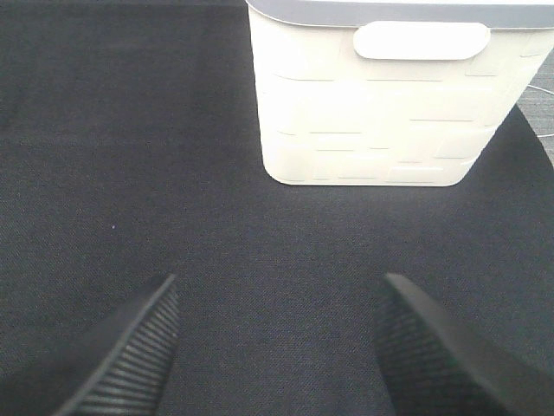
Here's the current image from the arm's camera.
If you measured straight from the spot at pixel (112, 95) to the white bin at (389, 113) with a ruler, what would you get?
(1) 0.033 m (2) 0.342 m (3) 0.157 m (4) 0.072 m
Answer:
2
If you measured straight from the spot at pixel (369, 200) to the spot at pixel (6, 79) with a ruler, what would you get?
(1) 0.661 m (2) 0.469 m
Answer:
2
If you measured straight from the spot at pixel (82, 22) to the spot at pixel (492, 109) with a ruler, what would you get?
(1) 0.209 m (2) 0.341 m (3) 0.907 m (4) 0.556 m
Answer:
4
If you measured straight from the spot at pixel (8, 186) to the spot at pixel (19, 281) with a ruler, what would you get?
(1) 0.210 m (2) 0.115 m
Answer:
2
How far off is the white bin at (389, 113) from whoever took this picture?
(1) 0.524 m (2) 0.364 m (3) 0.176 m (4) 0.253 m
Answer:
2
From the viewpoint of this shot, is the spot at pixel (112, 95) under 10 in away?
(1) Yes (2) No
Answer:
2
